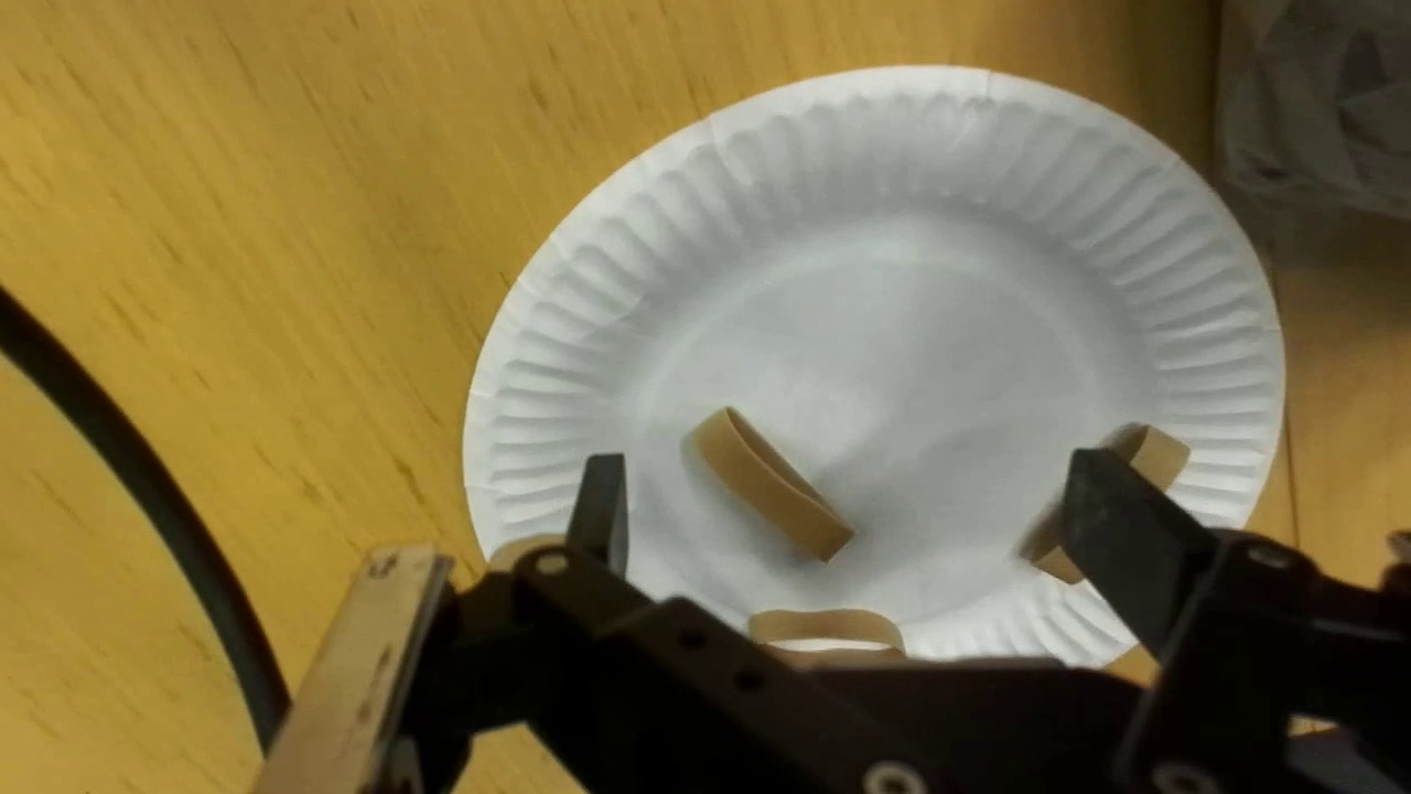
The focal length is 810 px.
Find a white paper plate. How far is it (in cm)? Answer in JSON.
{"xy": [905, 120], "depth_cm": 19.1}
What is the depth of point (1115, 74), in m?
0.192
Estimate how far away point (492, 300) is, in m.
0.220
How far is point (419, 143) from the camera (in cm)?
19.9
